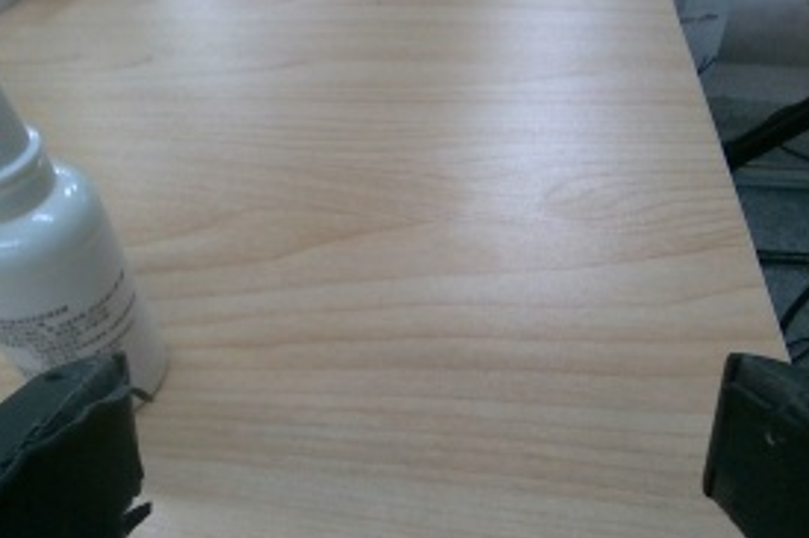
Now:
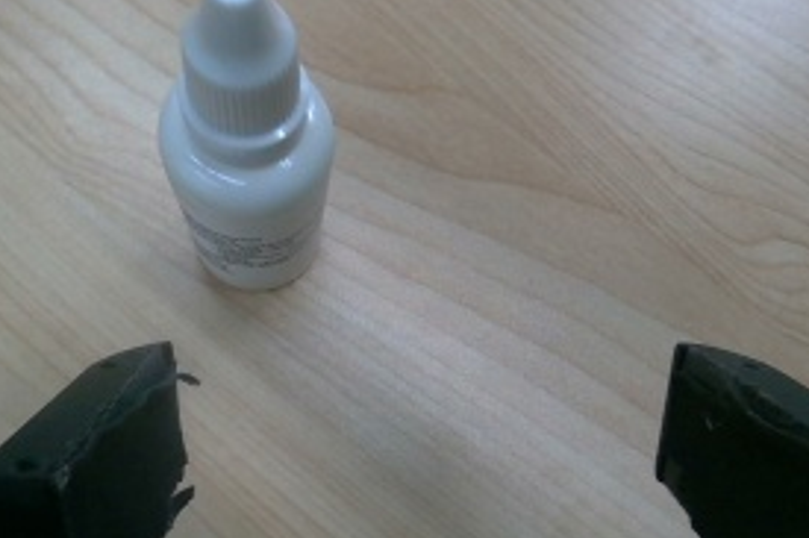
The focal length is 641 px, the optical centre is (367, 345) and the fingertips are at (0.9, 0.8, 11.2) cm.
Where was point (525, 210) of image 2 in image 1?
[345, 254]
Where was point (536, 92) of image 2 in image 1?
[313, 184]
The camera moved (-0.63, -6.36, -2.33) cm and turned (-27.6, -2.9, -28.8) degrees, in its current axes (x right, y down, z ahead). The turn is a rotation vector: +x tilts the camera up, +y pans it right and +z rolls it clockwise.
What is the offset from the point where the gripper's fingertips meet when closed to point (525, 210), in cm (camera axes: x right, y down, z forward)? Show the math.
Match in image 1: (345, 254)
Lens distortion: small
Corrected for the turn = (345, 254) rotated by (27.6, 2.9, 28.8) degrees = (521, -90)
Shift in y = -90 - 210 = -300 px
Pixels from centre = -90 - 345 = -435 px
Depth = (focal length * move down - pixels from centre * move ahead) / shift = (641 * (-6.36) - (-435) * (-2.33)) / (-300) = (-4076.76 - 1013.55) / (-300) = -5090.31 / (-300) = 17.0 cm
Right of the camera = (x - centre x) * depth / focal length = (525 - 367) * 17.0 / 641 = 4.2 cm
Down from the camera = (y - centre y) * depth / focal length = (210 - 345) * 17.0 / 641 = -3.6 cm
From the fingertips = (right, down, depth) - fingertips = (4.2, -3.6, 17.0) - (0.9, 0.8, 11.2) = (3.3, -4.4, 5.8) cm
Between the fingers? no
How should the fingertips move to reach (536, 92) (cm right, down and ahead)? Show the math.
Match in image 1: (313, 184)
Lens distortion: small
Corrected for the turn = (313, 184) rotated by (27.6, 2.9, 28.8) degrees = (536, -210)
Shift in y = -210 - 92 = -302 px
Pixels from centre = -210 - 345 = -555 px
Depth = (focal length * move down - pixels from centre * move ahead) / shift = (641 * (-6.36) - (-555) * (-2.33)) / (-302) = (-4076.76 - 1293.15) / (-302) = -5369.91 / (-302) = 17.8 cm
Right of the camera = (x - centre x) * depth / focal length = (536 - 367) * 17.8 / 641 = 4.7 cm
Down from the camera = (y - centre y) * depth / focal length = (92 - 345) * 17.8 / 641 = -7.0 cm
From the fingertips = (right, down, depth) - fingertips = (4.7, -7.0, 17.8) - (0.9, 0.8, 11.2) = (3.8, -7.8, 6.6) cm
Between the fingers? no
